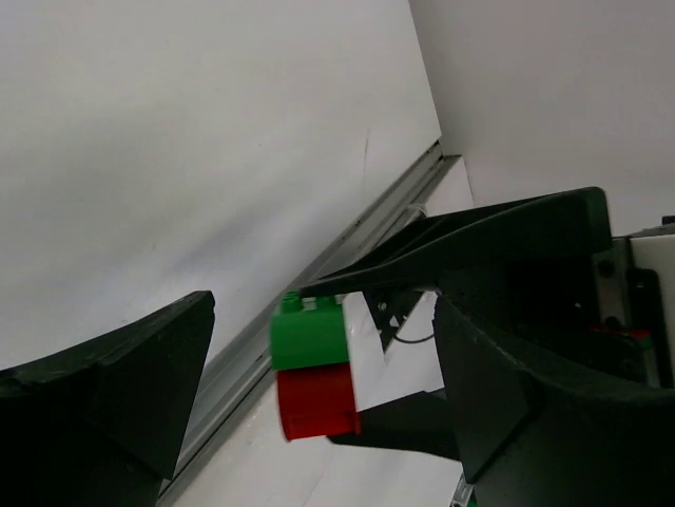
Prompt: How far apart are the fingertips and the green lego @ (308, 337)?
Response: 2.7 cm

